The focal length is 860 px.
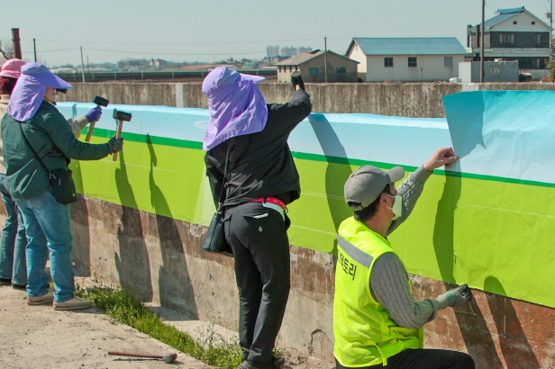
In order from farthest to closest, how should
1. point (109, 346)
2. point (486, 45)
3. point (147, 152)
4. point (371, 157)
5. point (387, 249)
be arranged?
point (486, 45), point (147, 152), point (109, 346), point (371, 157), point (387, 249)

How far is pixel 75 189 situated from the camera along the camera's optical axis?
7819 millimetres

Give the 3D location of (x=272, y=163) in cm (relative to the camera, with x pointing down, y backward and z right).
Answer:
(-12, -498, -2)

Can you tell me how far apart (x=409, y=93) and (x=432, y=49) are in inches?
2463

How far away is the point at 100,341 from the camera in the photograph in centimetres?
590

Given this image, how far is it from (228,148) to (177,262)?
6.49 feet

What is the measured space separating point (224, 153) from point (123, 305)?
2.21m

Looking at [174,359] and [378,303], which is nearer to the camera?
[378,303]

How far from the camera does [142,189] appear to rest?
23.5 feet

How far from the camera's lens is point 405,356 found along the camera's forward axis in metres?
3.86

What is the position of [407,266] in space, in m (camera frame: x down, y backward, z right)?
(0.44, -4.53, 0.70)

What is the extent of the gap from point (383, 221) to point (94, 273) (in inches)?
185

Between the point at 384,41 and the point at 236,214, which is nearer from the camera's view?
the point at 236,214

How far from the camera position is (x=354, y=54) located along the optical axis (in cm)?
7038

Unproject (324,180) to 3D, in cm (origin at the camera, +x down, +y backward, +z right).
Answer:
(-2, -517, 29)

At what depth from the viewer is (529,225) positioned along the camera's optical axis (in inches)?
147

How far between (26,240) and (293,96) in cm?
338

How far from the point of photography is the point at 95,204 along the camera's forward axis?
26.4 ft

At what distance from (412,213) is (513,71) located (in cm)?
5527

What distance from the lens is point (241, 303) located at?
513cm

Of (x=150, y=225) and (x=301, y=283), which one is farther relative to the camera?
(x=150, y=225)

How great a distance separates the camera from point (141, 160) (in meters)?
7.15

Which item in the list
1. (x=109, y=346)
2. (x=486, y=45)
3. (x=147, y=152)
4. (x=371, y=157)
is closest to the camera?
(x=371, y=157)
